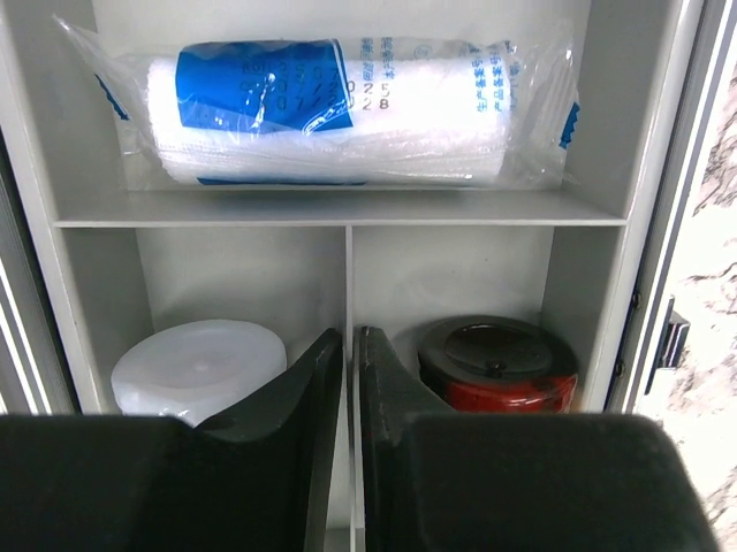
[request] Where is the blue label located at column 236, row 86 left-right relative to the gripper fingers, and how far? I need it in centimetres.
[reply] 2.1cm left.
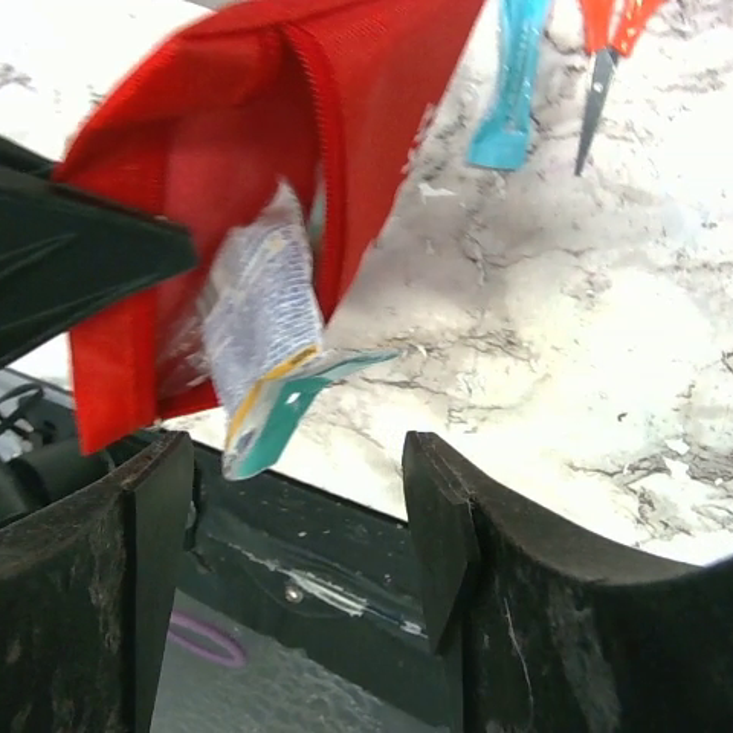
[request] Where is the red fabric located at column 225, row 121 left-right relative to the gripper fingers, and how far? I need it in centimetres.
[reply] 2.1cm left.
